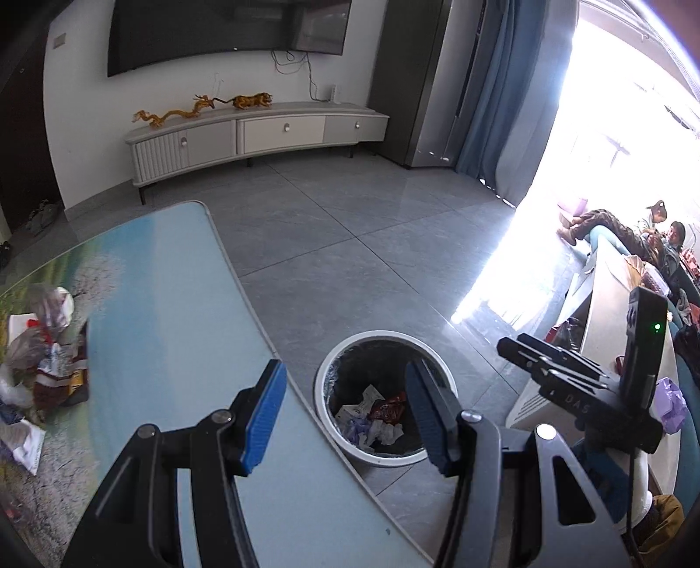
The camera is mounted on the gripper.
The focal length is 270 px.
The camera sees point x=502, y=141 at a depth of 178 cm.
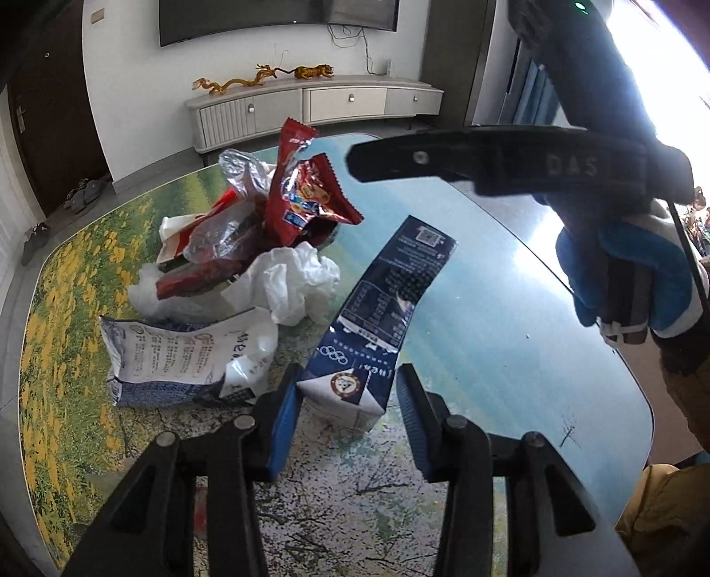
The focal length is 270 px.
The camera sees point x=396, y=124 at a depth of 182 cm.
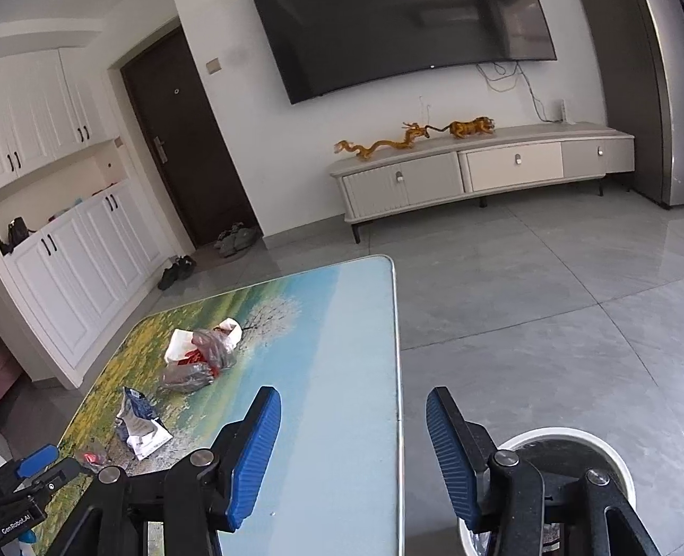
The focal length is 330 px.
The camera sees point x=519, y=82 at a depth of 145 cm.
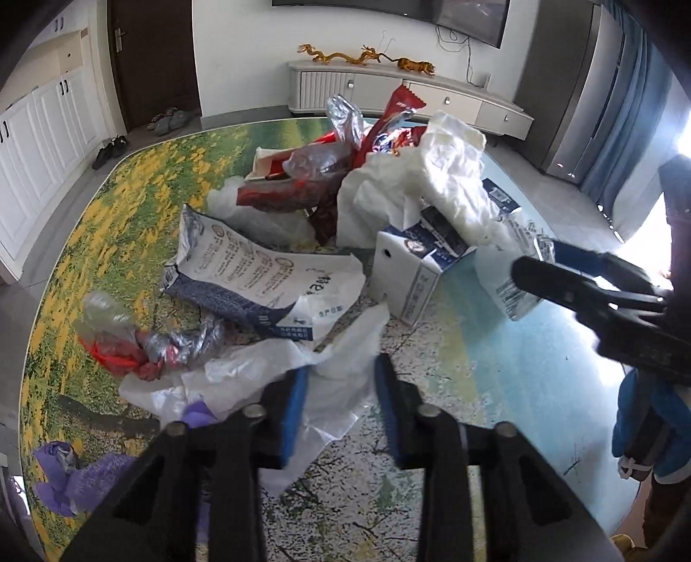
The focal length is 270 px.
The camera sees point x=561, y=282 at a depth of 10 cm.
